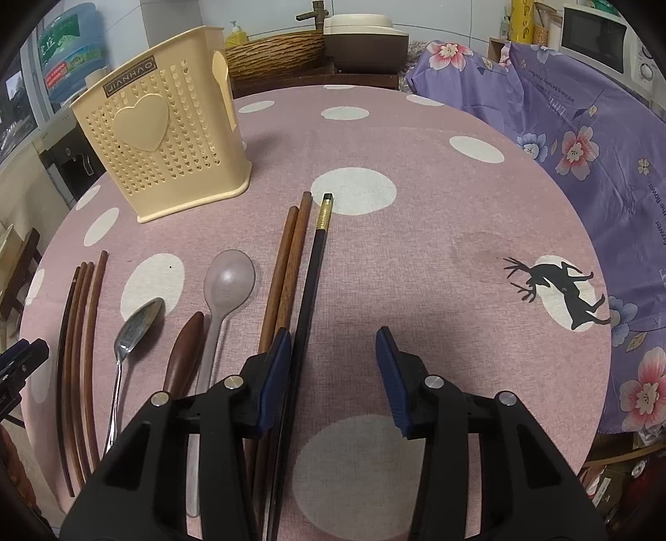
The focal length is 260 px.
[request] I need to know which of the brown-handled utensil seen at (183, 354) and the translucent spoon seen at (229, 283) is farther from the camera.
[reply] translucent spoon
[request] Answer this for the image: the cream utensil basket seen at (167, 142) closer to the camera than the surface at (517, 333)?
[reply] no
[request] From this vantage point, how far off is the gold-banded black chopstick seen at (310, 287)? (in mm) Just the number.
[reply] 150
[request] Identify whichever of the surface at (156, 147) and the metal spoon seen at (133, 329) lies farther from the camera.
[reply] surface at (156, 147)
[request] Need depth of the surface at (129, 213) from the camera. (in mm) Just the number.
[reply] 234
[request] How far is the surface at (371, 378) from where the picture was taken? (in mm) Just the number.
[reply] 119
[request] Distance of the surface at (274, 382) from the lens? (in mm) Just the number.
[reply] 83
[request] distance camera the surface at (312, 205)
(in mm) Just the number.
[reply] 201
